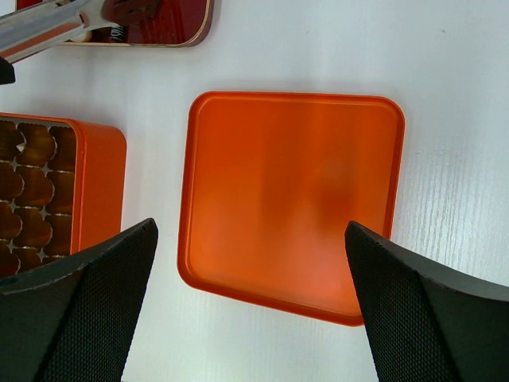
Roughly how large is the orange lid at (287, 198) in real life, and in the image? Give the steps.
Physical size ≈ 18.8 cm
Endpoints: (276, 308), (299, 94)
Size in pixels = √((299 − 276)² + (308 − 94)²) = 215 px
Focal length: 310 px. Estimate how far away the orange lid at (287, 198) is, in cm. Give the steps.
Depth = focal length × physical size ÷ size in pixels = 310 × 18.8 ÷ 215 = 27.1 cm
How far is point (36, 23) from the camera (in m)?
0.224
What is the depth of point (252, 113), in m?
0.279
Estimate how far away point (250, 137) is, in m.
0.281
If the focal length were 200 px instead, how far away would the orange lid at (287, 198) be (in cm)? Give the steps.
Depth = focal length × physical size ÷ size in pixels = 200 × 18.8 ÷ 215 = 17.5 cm
